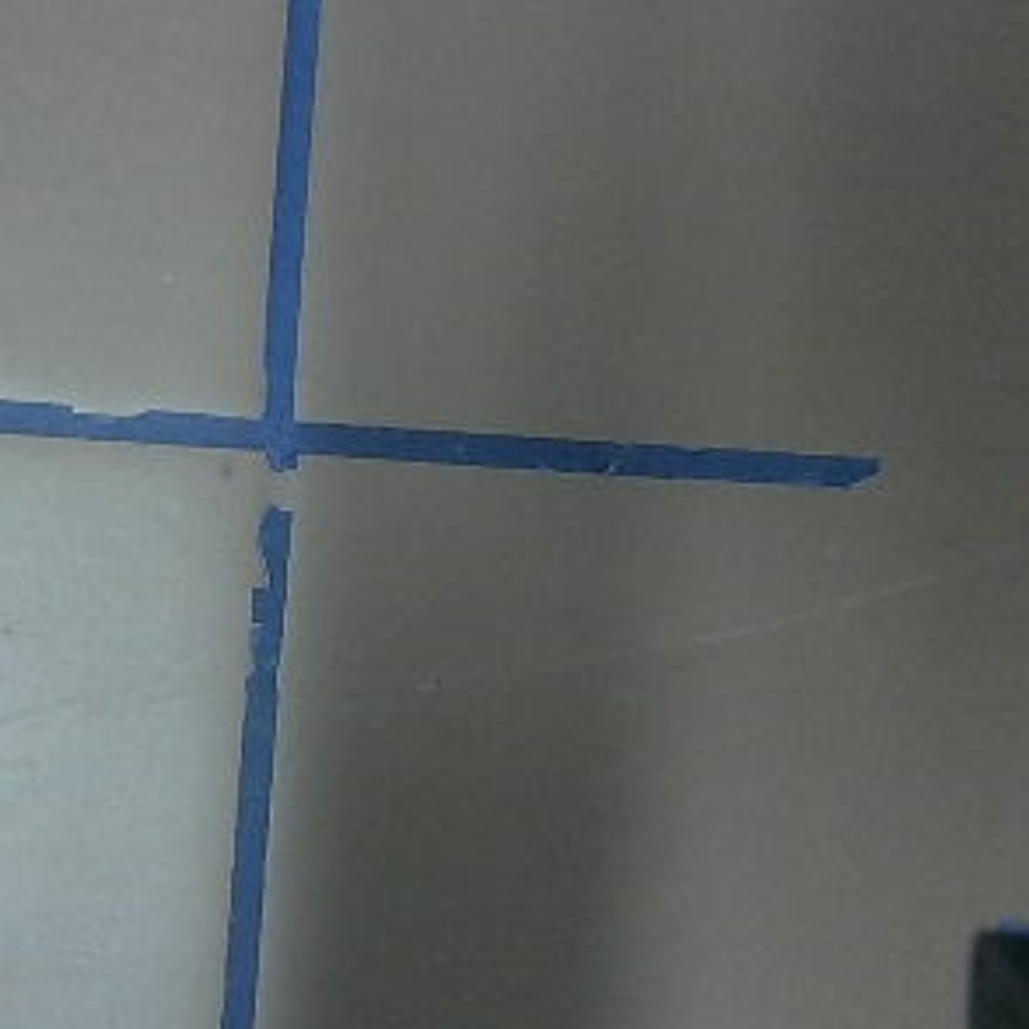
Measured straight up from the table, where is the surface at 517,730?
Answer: 0.0 centimetres
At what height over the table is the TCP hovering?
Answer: 33.4 centimetres
